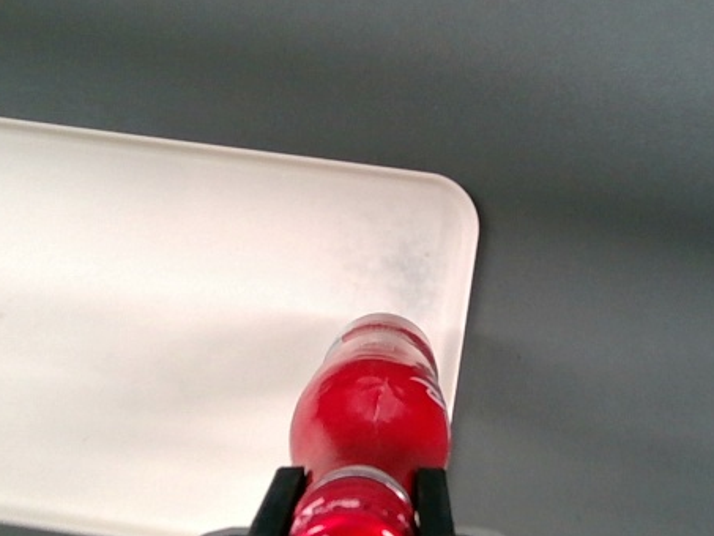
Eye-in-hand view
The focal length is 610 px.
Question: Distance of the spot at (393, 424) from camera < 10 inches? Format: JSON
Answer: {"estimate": true}

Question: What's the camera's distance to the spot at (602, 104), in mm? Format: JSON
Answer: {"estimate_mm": 386}

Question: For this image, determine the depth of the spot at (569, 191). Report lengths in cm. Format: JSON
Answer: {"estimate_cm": 38.9}

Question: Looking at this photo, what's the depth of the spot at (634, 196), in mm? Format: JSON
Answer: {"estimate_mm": 386}

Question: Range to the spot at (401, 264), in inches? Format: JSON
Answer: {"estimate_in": 15.7}

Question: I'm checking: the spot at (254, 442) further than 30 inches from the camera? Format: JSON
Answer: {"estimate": false}

